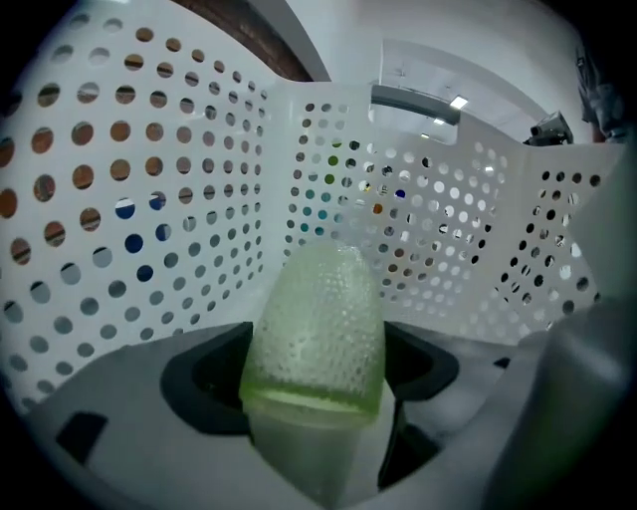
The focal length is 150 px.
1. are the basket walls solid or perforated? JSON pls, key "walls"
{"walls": "perforated"}
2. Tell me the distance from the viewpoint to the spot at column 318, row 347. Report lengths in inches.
2.7 inches
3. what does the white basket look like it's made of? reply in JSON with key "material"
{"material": "plastic"}
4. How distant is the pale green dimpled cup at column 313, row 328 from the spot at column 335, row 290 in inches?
1.1 inches
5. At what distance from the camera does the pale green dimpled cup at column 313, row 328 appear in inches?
3.0 inches
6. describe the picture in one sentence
A wrist-camera view of a pale green, translucent cup-like object with a dotted texture, in front of the white walls of a basket full of round holes, with a ceiling and lights visible above.
